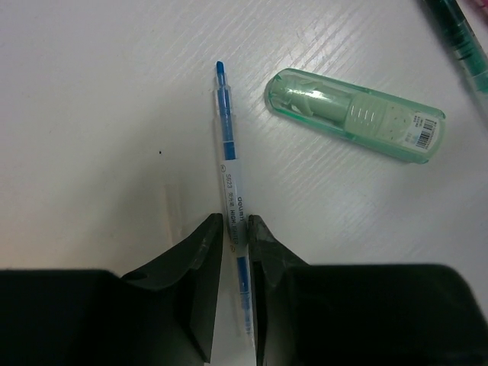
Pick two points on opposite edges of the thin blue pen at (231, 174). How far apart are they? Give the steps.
Real span: about 14.7 cm
Endpoints: (217, 63), (252, 340)
Span in the image = sqrt((252 - 217)^2 + (340 - 63)^2) = 279 px
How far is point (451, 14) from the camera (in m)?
0.134
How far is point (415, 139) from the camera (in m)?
0.137
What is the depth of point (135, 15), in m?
0.131
